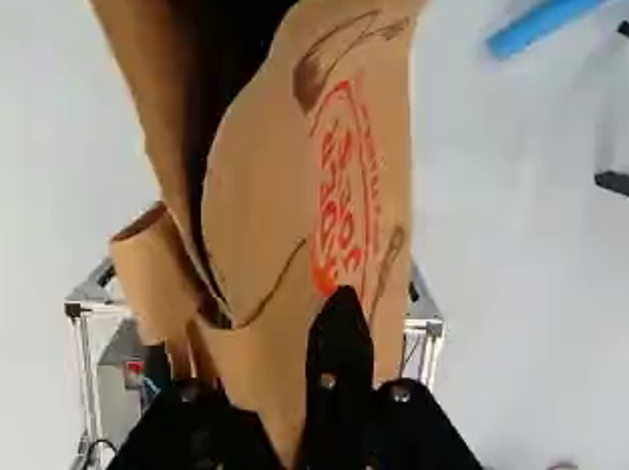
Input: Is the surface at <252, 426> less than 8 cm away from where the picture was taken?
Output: No.
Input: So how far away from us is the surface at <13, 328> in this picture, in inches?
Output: 53.7 in.
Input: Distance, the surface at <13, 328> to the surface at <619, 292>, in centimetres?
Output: 171.2 cm.
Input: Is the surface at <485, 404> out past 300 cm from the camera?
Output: No.
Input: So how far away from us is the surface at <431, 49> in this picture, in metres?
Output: 1.100 m.
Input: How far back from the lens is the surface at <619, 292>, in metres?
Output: 1.373 m.
